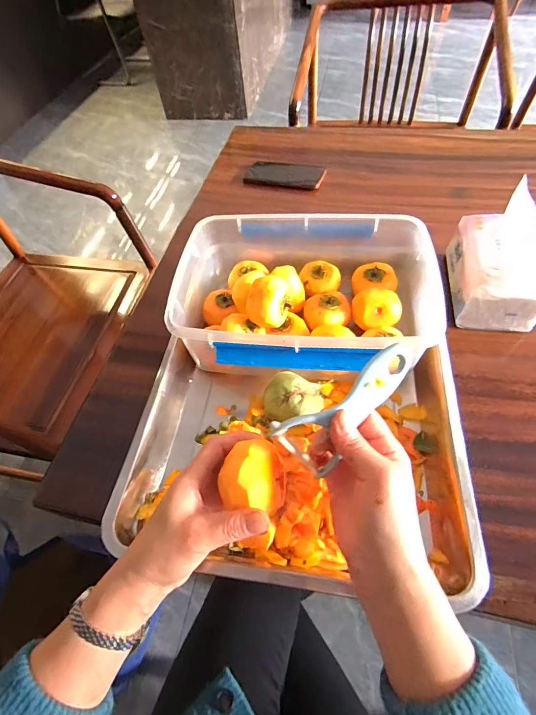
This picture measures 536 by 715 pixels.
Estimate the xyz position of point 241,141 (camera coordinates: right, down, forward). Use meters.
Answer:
(-0.061, -0.499, 0.831)

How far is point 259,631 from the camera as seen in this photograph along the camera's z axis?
47.4 cm

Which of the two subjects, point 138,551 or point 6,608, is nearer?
point 138,551

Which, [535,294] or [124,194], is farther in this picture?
[124,194]

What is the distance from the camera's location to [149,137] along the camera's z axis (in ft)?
7.95

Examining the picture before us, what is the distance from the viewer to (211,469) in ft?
0.94

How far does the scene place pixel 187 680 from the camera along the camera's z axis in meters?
0.46

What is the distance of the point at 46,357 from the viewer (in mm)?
959

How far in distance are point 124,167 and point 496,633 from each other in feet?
9.00

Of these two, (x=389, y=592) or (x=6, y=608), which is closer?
(x=389, y=592)

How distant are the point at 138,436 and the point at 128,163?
250.2 centimetres

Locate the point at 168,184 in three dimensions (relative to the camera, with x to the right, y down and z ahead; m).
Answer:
(-0.693, -1.201, 2.496)

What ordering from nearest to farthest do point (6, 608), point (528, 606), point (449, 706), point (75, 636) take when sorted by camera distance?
point (449, 706), point (75, 636), point (528, 606), point (6, 608)

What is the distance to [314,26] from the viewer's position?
1.16 meters

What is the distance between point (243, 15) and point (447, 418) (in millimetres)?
2698

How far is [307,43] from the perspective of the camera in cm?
114.2

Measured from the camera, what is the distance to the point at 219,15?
79.60 inches

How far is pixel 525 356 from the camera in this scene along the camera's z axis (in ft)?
1.55

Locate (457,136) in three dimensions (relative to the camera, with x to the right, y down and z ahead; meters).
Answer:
(0.430, -0.501, 0.814)

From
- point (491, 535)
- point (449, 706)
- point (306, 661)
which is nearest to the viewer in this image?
point (449, 706)

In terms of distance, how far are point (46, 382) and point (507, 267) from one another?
38.74 inches

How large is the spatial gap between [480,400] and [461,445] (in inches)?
4.31

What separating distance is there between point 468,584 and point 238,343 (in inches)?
11.90
